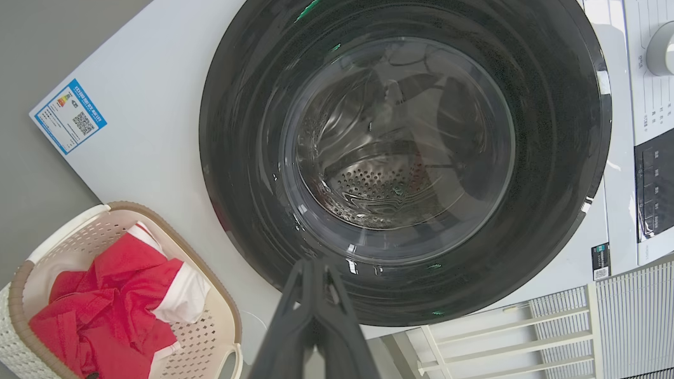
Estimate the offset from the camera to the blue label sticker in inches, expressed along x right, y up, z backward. (-12.9, 4.6, -15.5)
